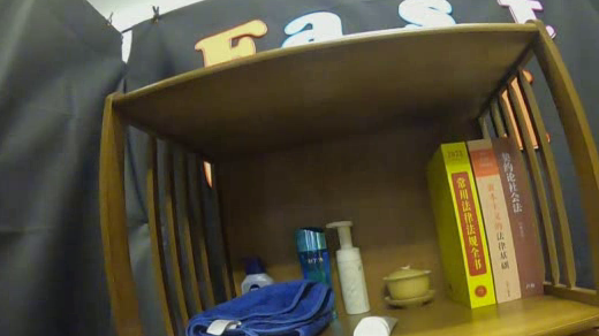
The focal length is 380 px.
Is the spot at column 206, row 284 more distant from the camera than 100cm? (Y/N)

N

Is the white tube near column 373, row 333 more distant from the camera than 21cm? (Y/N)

Y

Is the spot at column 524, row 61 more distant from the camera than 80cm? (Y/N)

N

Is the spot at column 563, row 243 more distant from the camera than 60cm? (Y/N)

N

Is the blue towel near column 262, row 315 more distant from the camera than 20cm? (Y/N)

Y

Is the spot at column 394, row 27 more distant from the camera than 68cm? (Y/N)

Y

